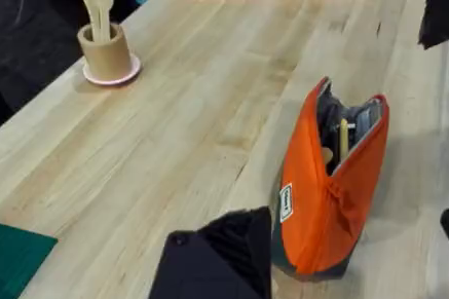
Of the bag seen at (327, 189) and the small white label seen at (286, 193), the more distant from the viewpoint is the small white label.
Width-wise, the bag seen at (327, 189) comes in at 93 mm.
The green toy-brick plate seen at (11, 251) is at a depth of 374 mm.
